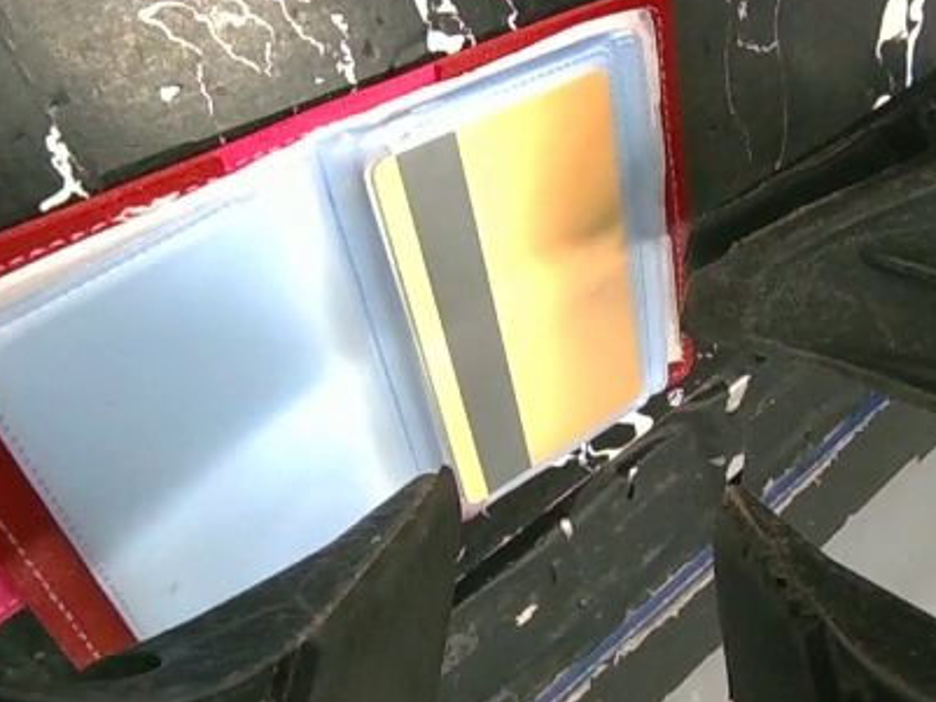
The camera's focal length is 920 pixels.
The horizontal direction the wallet must move in the image to reach the orange-gold card is right.
Vertical direction of the orange-gold card from the wallet in the frame: up
